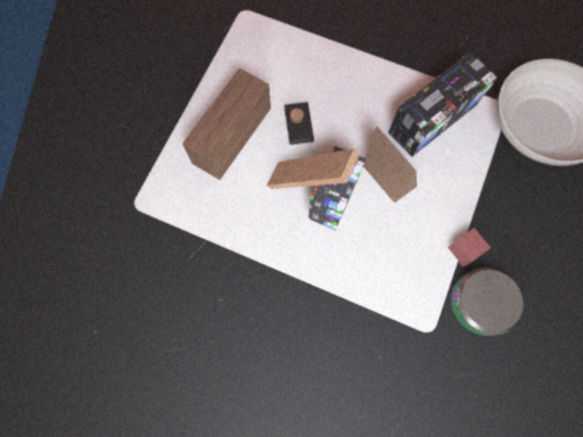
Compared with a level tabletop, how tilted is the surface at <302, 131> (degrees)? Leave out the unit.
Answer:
0
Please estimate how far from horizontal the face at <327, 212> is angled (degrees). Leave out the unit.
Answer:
89
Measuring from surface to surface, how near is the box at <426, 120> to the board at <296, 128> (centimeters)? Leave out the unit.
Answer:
11.1
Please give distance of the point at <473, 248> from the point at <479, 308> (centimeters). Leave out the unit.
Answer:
7.8
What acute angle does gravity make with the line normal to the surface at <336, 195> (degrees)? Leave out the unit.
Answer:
0
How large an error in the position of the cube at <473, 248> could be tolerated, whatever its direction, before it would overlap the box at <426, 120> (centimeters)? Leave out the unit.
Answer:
13.4
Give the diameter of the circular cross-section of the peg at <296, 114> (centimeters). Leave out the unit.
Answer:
1.8
